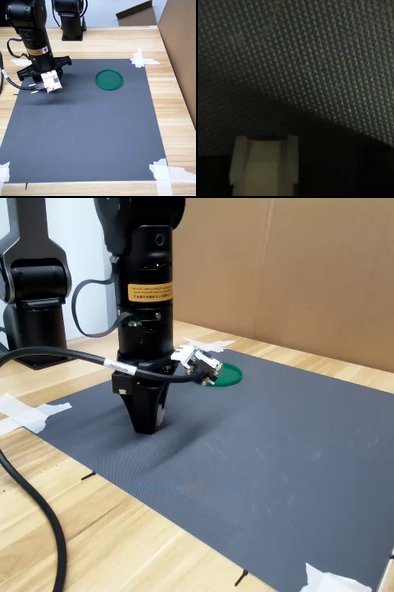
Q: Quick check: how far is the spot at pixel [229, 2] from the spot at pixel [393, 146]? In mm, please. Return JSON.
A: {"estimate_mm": 41}
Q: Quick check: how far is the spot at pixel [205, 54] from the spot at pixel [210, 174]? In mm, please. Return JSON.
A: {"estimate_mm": 21}
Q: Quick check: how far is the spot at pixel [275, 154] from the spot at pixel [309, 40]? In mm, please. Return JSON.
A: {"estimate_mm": 22}
